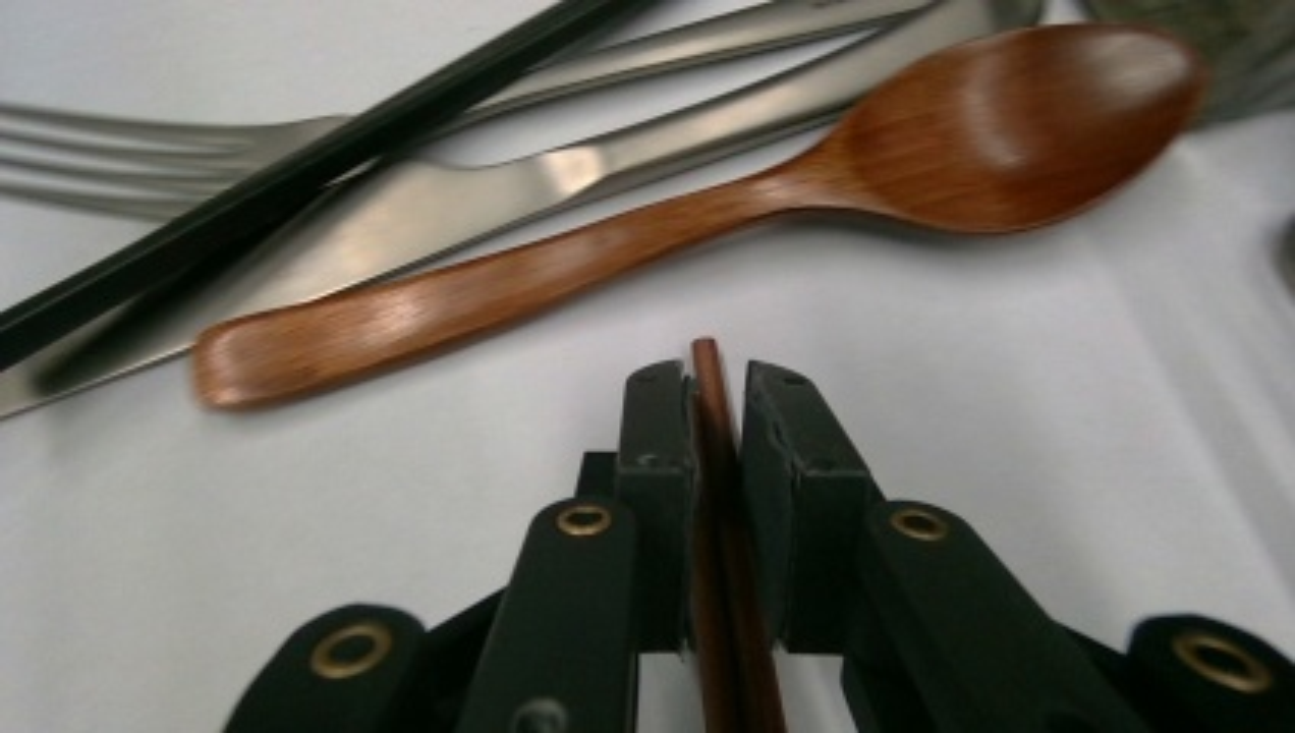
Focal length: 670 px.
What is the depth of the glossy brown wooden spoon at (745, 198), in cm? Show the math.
Physical span ≈ 18.0 cm
Edge pixels: (202, 334), (1200, 85)
Apparent span = √((1200 - 202)² + (334 - 85)²) = 1029 px
Distance = focal length · physical span / apparent span = 670 · 18.0 / 1029 = 11.7 cm
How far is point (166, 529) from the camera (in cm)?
10.5
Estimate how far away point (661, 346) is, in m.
0.118
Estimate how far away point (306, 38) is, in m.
0.141
